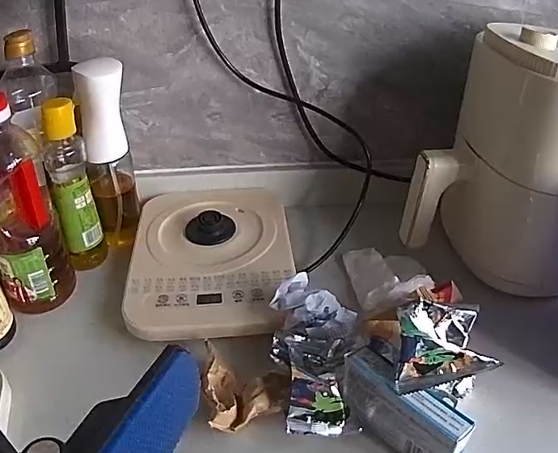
the surface at [90, 184] compared to the surface at [325, 142], nearer	surface at [90, 184]
foreground pick, the surface at [108, 103] vs the surface at [519, 176]	surface at [519, 176]
the surface at [40, 387] to the surface at [325, 142] dist (metres)	0.425
depth of the surface at [529, 377] (metres)	0.397
the surface at [40, 387] z distance from camera (metres)	0.401
